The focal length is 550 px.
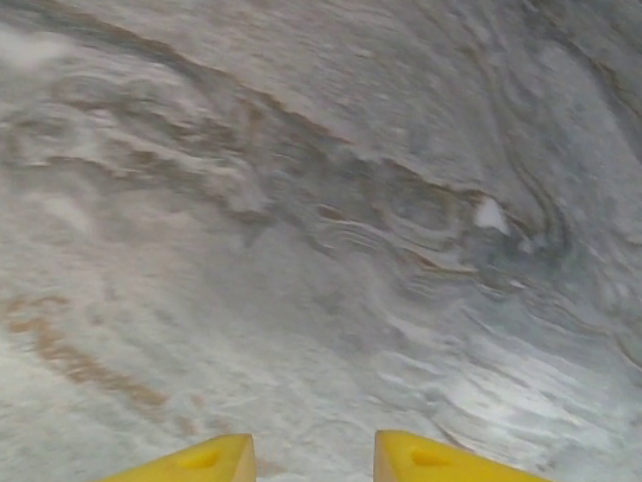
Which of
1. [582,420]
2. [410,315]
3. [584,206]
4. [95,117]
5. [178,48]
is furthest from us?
[584,206]

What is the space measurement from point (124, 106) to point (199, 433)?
0.127m

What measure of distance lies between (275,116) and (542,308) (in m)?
0.171

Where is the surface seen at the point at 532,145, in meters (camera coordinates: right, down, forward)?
(0.118, -0.053, 0.311)

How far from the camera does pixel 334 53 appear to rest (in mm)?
261

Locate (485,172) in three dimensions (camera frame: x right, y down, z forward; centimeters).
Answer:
(8.6, -3.6, 29.0)

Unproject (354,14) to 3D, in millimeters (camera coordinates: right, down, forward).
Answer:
(16, -111, 271)

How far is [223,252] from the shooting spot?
21.6 centimetres

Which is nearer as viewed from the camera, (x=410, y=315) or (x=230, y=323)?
(x=230, y=323)

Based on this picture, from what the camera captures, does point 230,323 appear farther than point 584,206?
No

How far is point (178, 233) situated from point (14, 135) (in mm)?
67

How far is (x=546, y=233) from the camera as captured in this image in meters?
0.302

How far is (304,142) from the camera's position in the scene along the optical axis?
24.3cm

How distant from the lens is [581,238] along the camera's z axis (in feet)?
1.032

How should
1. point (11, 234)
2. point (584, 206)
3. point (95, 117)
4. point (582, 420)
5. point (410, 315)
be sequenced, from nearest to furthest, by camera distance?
1. point (11, 234)
2. point (95, 117)
3. point (410, 315)
4. point (582, 420)
5. point (584, 206)

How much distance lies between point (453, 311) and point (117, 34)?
190 mm

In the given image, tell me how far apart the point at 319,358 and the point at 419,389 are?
0.171 feet

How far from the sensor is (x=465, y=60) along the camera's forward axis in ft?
0.983

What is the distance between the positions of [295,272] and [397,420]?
0.258 ft

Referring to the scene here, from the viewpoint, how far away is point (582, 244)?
1.031 ft

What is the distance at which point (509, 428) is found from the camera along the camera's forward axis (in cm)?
26.4

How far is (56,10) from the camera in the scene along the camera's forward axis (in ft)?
0.673

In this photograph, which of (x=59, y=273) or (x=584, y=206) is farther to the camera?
(x=584, y=206)
